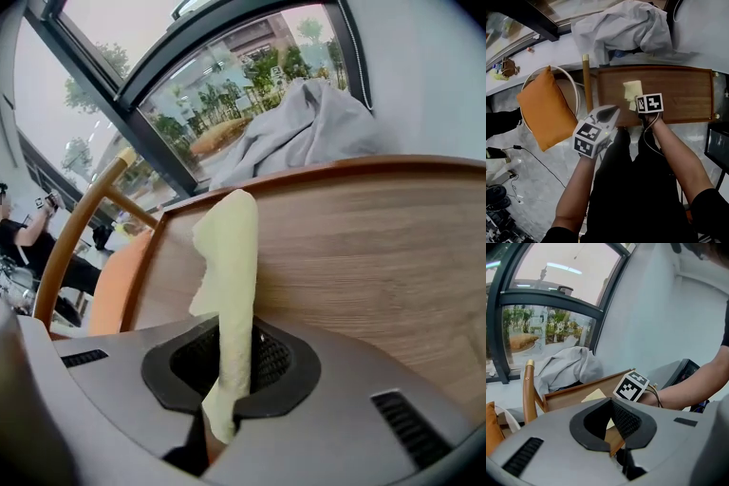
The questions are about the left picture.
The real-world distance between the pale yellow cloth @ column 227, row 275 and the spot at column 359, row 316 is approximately 93 millimetres.
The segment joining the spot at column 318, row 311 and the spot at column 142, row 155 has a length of 889 millimetres.
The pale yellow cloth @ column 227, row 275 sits 85 millimetres from the camera.
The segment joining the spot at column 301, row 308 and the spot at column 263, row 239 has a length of 71 millimetres.
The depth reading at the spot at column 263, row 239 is 139 millimetres.
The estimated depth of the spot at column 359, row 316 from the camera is 76 millimetres.
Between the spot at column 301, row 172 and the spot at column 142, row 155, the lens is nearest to the spot at column 301, row 172.
